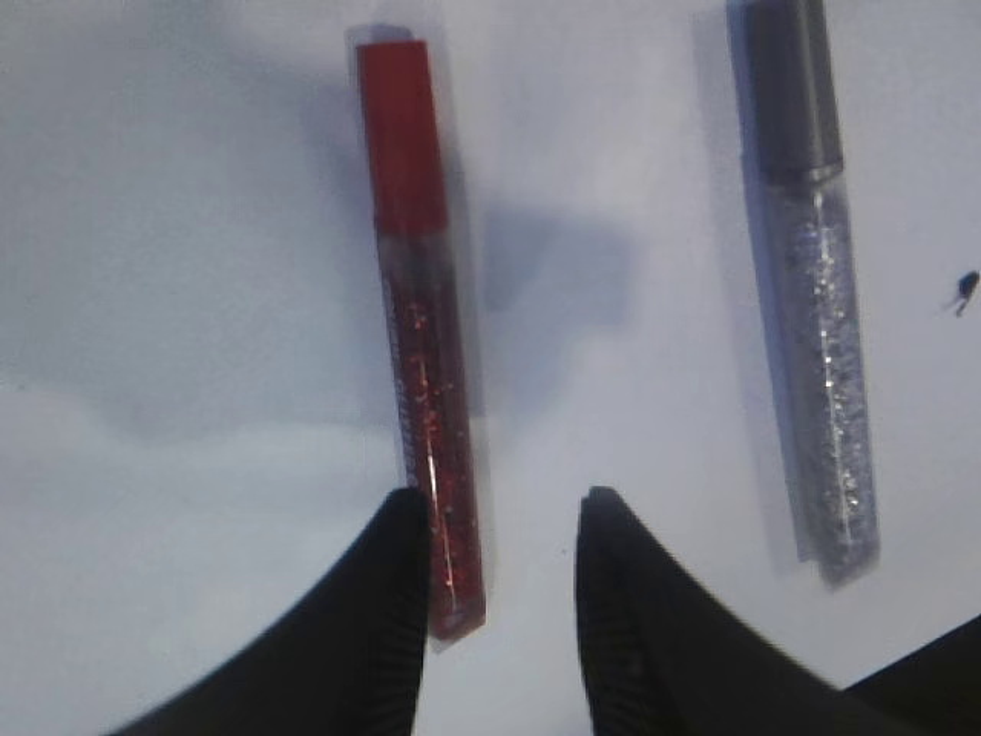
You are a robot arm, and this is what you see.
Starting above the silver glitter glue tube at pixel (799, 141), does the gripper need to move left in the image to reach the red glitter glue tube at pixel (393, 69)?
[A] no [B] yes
B
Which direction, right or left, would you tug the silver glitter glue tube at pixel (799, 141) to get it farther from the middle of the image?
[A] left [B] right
B
